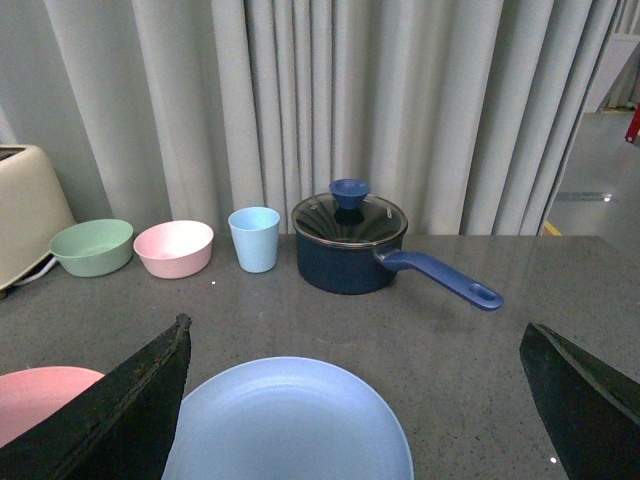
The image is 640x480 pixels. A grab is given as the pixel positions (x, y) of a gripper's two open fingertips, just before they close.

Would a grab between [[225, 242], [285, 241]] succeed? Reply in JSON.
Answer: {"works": true}

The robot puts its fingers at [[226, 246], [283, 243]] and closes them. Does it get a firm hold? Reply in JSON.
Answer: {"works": true}

